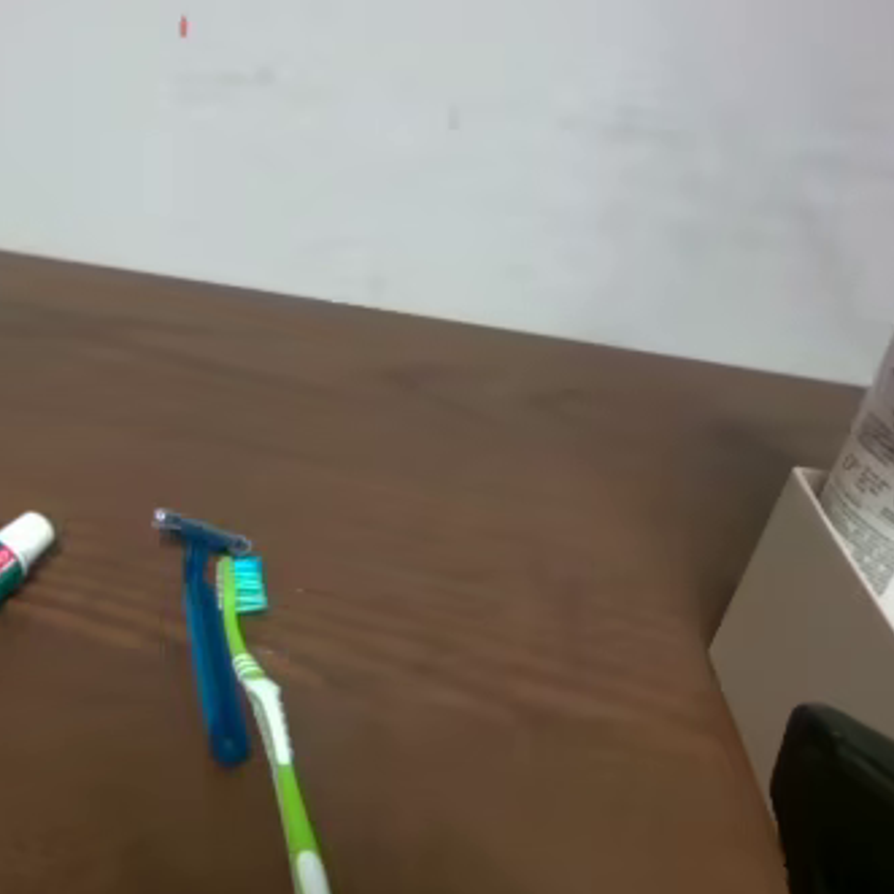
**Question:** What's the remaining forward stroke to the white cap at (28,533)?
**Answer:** ~8.9 in.

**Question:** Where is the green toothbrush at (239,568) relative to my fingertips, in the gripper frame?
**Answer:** 1.6 in to the left / 5.2 in down / 9.1 in forward.

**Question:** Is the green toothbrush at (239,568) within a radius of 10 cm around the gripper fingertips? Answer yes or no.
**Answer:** No.

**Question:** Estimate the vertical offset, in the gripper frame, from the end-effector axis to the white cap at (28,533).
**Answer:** 4.4 in down.

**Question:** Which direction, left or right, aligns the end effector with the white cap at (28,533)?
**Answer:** Left.

